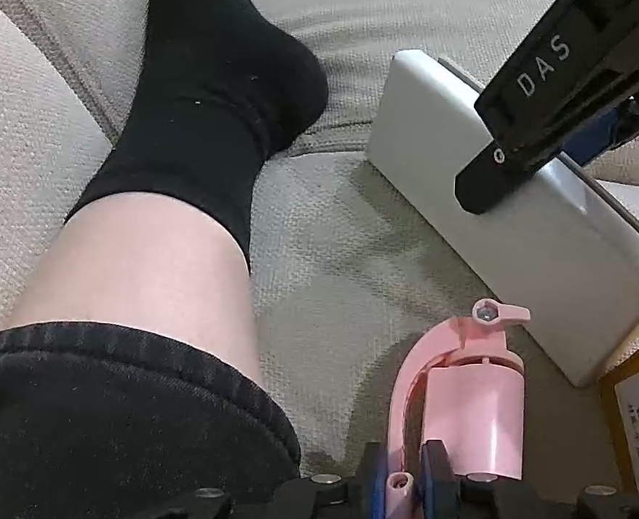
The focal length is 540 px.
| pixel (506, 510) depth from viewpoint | 8.0 cm. |
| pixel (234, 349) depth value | 17.0 cm. |
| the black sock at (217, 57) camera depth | 26.2 cm. |
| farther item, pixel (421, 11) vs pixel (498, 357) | Pixel (421, 11). |
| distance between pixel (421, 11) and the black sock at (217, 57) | 15.9 cm. |
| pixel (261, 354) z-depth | 22.4 cm. |
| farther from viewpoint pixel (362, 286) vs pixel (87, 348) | Pixel (362, 286). |
